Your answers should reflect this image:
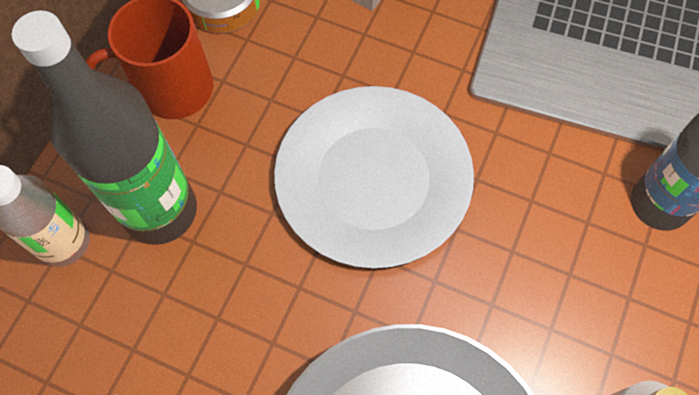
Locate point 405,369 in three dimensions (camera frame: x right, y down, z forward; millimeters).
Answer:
(51, 156, 667)

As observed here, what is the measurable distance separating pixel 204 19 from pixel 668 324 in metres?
0.557

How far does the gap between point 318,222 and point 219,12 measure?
25.4 centimetres

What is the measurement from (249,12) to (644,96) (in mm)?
426

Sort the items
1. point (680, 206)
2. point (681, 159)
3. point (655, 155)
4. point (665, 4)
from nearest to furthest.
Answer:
point (681, 159), point (680, 206), point (655, 155), point (665, 4)

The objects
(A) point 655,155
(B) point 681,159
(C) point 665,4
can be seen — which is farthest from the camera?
(C) point 665,4

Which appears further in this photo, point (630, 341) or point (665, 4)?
point (665, 4)

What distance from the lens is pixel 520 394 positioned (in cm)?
62.5

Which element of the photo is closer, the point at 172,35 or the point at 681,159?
the point at 681,159

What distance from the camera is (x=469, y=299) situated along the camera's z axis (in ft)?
2.282

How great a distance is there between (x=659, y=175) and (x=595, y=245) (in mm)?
93

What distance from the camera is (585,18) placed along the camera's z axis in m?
0.799

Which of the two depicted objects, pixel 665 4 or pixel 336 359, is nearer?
pixel 336 359

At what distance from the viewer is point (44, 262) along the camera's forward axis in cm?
71.5

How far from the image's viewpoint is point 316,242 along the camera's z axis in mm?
703

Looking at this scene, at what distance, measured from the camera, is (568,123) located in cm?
76.0

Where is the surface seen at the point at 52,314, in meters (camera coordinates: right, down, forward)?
(-0.280, 0.111, 0.695)

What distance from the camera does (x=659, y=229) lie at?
0.717 m

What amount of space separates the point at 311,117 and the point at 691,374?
434 mm

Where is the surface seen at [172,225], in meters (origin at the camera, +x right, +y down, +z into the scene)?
(-0.166, 0.026, 0.693)

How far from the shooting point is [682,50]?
782mm

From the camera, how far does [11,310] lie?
2.288 feet

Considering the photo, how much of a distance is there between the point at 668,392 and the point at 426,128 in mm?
339
